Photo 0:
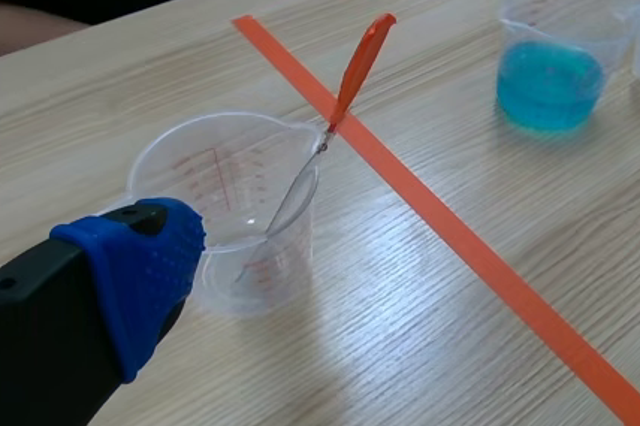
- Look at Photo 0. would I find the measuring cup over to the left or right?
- Right
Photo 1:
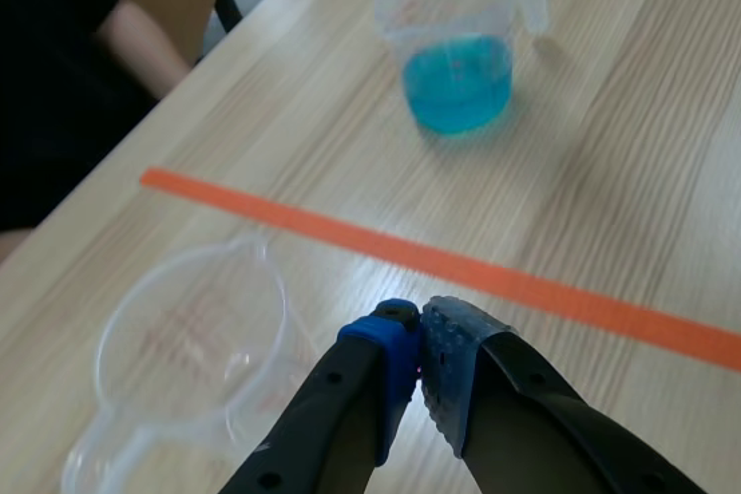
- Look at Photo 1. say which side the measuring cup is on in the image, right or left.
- Left
